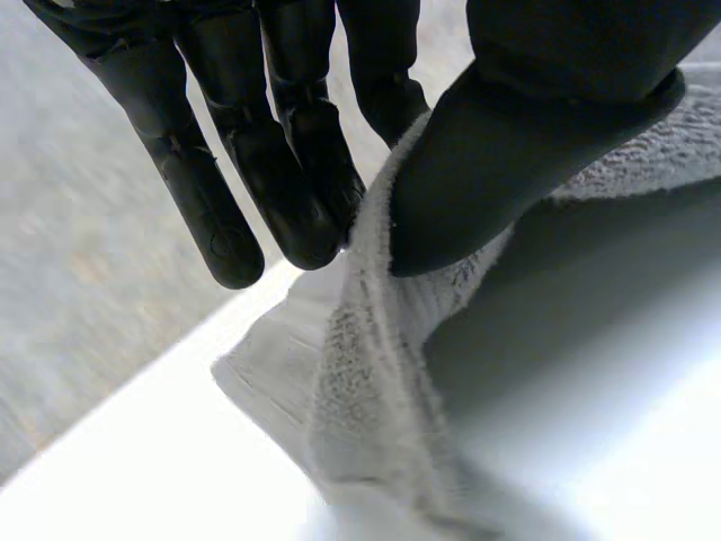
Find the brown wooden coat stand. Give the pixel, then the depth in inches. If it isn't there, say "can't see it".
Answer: can't see it
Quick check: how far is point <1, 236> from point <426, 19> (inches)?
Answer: 27.7 in
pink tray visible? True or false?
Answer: false
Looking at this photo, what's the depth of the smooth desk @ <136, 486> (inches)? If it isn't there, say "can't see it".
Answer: 13.0 in
